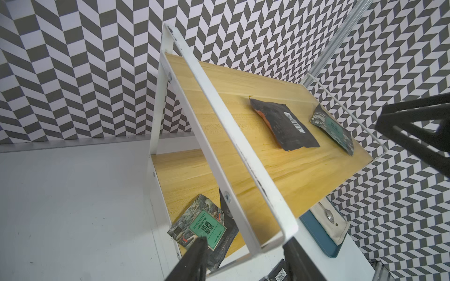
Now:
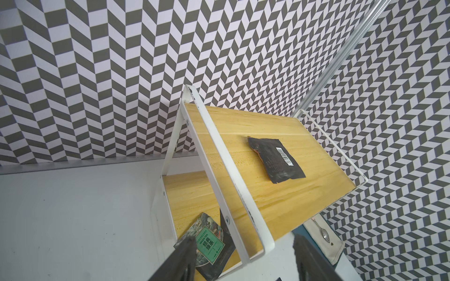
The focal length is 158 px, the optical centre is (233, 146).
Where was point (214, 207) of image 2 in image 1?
[213, 188]
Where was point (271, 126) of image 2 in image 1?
[276, 90]
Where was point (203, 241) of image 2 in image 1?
[201, 225]
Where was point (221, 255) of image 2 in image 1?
[222, 240]
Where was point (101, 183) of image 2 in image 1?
[88, 165]
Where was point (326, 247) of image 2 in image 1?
[330, 228]
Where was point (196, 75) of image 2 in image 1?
[187, 38]
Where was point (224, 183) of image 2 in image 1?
[220, 147]
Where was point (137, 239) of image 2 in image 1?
[130, 223]
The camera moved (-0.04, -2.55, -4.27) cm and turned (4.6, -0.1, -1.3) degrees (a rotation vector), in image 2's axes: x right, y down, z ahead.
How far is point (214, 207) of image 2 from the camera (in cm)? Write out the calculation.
Match in image 1: (213, 188)
Lens distortion: small
With the camera's turn undone = (213, 188) rotated by (-4.6, 0.1, 1.3) degrees = (212, 201)
Parallax in y = 201 - 207 = -6 px, too small to triangulate
Depth by eye ≈ 32.5 cm
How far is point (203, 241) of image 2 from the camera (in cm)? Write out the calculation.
Match in image 1: (201, 225)
Lens distortion: small, but non-square pixels can throw off triangulation
Depth by eye ≈ 27.1 cm
